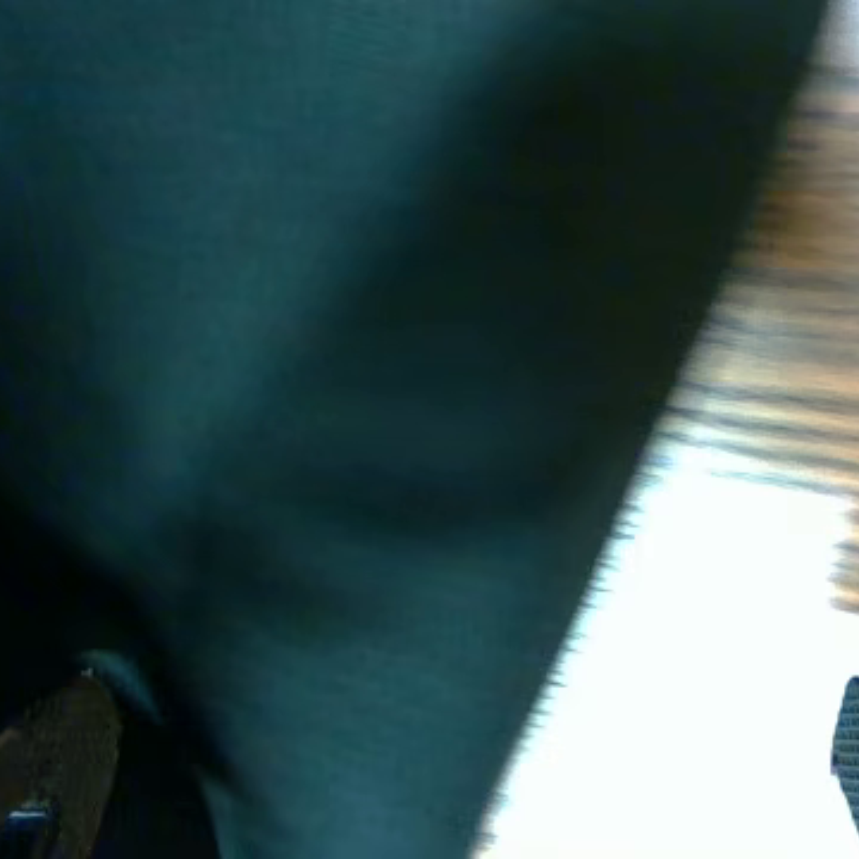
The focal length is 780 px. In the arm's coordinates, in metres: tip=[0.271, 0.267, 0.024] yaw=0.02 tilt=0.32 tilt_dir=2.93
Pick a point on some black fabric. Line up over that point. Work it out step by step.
Black fabric: pixel (220, 282)
Where the gripper would land: (538, 577)
Gap right in the image ≈ -0.051 m
Gap up in the image ≈ 0.045 m
Image right, in the arm's axes = (cos(yaw), sin(yaw)) = (cos(0.02), sin(0.02)) = (1.000, 0.020)
Image up, in the arm's axes = (-sin(yaw), cos(yaw)) = (-0.020, 1.000)
Move = gap right * image right + gap up * image up = -0.051 * (1.000, 0.020) + 0.045 * (-0.020, 1.000) = (-0.052, 0.044) m
New position = tip + move = (0.271, 0.267) + (-0.052, 0.044) = (0.219, 0.311) m
Distance to move = sqrt((-0.052)^2 + 0.044^2) = 0.068 m
Lined up to begin with (within 0.02 m)? 0.068 >= 0.02, so no
